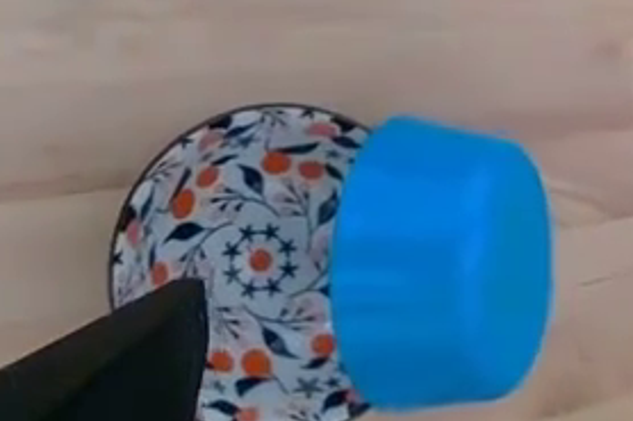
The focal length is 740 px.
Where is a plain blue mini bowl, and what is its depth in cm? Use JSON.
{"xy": [440, 240], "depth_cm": 24.1}
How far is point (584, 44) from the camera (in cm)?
38.0
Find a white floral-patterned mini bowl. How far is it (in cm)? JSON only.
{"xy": [228, 217], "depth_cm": 29.8}
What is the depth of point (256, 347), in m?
0.298
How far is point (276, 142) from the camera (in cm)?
28.4
